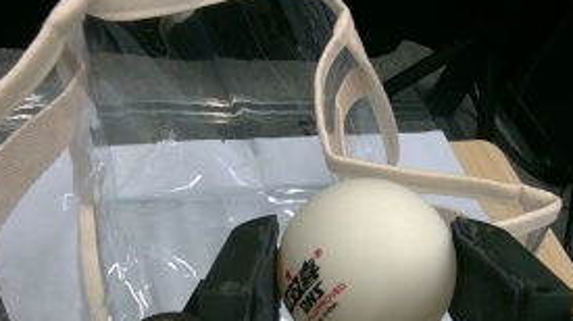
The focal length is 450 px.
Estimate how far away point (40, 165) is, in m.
0.183
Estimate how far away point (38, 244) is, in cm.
30.2
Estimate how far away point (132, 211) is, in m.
0.338
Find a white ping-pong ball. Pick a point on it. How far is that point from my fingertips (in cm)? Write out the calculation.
Where the fingertips would meet: at (364, 253), depth: about 11.2 cm
White ping-pong ball: at (367, 267), depth: about 8.2 cm
Ahead = object depth - fingertip depth = 8.2 - 11.2 = -3.0 cm
Right of the fingertips: about -0.2 cm
Down from the fingertips: about 0.1 cm
Total distance = sqrt(ahead^2 + right^2 + down^2) = sqrt((-3.0)^2 + (-0.2)^2 + 0.1^2) = 3.0 cm
